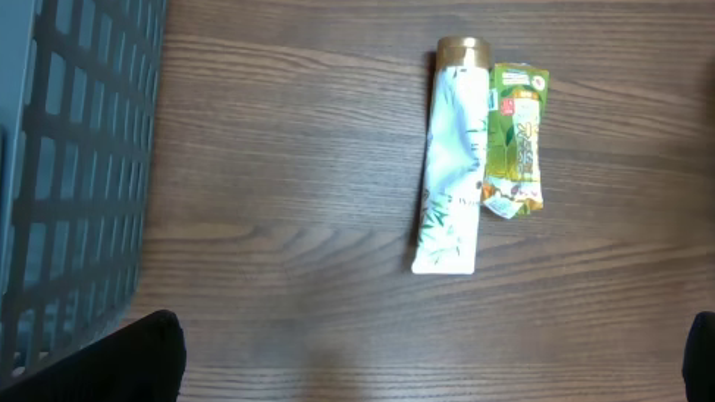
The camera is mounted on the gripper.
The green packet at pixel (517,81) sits 365 mm from the gripper's fingertips.
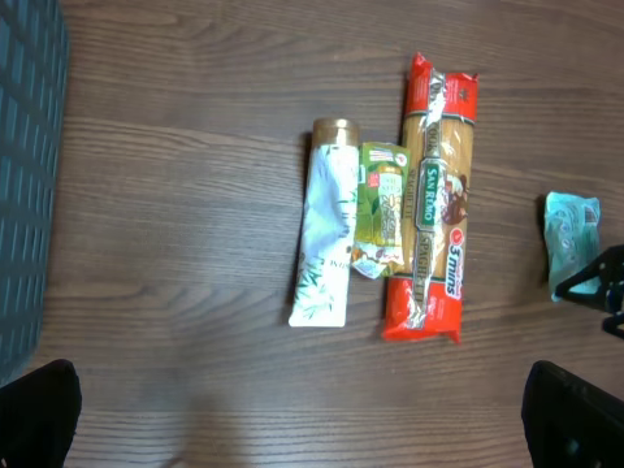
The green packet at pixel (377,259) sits 343 mm from the gripper's fingertips.
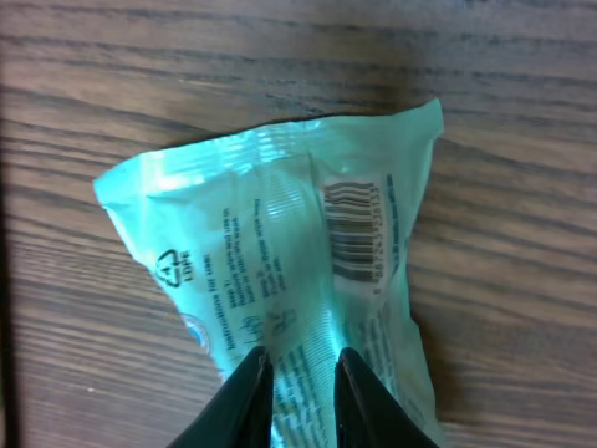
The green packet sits 38 mm from the gripper's fingertips.
